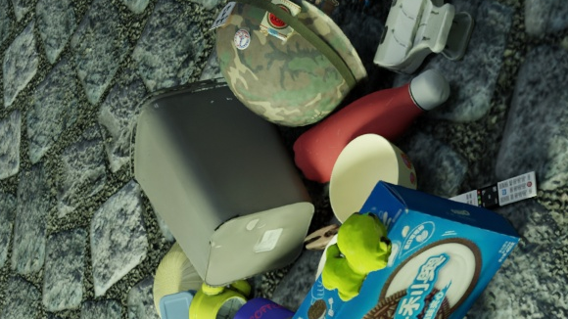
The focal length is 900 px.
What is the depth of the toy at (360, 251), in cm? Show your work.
Edges: (322, 285), (383, 224)
Real size across the line of sight ≈ 8.5 cm
Size in pixels = √((383 − 322)² + (285 − 224)²) = 86 px
Distance = focal length × real size ÷ size in pixels = 900 × 8.5 ÷ 86 = 89.0 cm
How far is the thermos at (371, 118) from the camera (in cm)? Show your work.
Edges: (298, 168), (442, 74)
Real size across the line of sight ≈ 22.0 cm
Size in pixels = √((442 − 298)² + (168 − 74)²) = 172 px
Distance = focal length × real size ÷ size in pixels = 900 × 22.0 ÷ 172 = 115.1 cm
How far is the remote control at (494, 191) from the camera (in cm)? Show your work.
Edges: (451, 200), (535, 173)
Real size across the line of sight ≈ 10.2 cm
Size in pixels = √((535 − 451)² + (200 − 173)²) = 88 px
Distance = focal length × real size ÷ size in pixels = 900 × 10.2 ÷ 88 = 104.3 cm
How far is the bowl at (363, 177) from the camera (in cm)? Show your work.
Edges: (329, 200), (411, 163)
Real size across the line of sight ≈ 11.3 cm
Size in pixels = √((411 − 329)² + (200 − 163)²) = 90 px
Distance = focal length × real size ÷ size in pixels = 900 × 11.3 ÷ 90 = 113.0 cm
